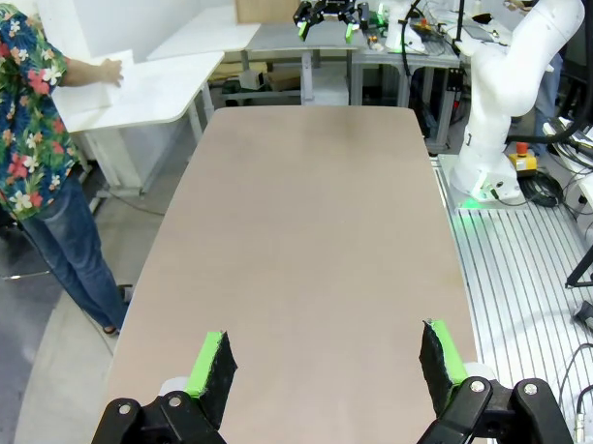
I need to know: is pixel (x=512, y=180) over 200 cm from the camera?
No
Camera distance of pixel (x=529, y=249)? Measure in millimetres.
775 mm
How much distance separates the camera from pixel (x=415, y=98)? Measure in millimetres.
2336 mm
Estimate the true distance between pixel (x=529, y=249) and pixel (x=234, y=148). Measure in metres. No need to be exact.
0.82 m
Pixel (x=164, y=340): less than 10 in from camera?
No
